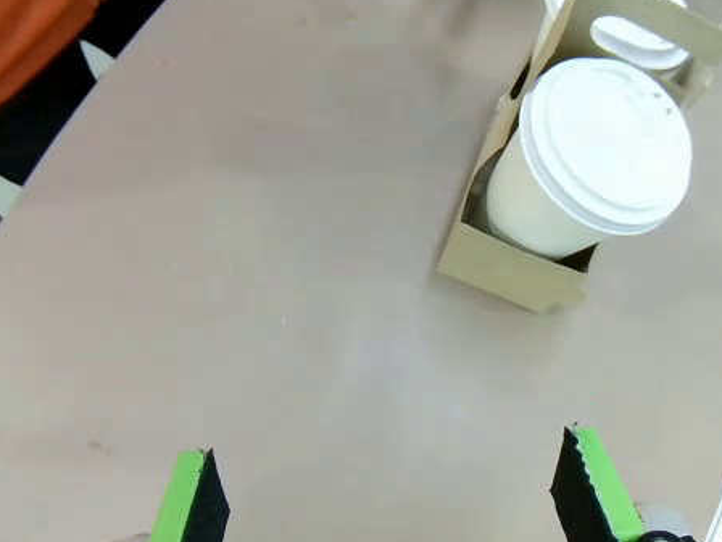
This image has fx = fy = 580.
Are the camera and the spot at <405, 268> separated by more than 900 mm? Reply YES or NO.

NO.

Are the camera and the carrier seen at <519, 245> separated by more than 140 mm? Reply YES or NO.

YES.

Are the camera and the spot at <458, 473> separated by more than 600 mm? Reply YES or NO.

NO.

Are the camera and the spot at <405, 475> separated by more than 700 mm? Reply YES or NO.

NO.

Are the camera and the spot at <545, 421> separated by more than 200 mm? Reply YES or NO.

YES.

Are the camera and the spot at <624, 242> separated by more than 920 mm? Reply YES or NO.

NO.

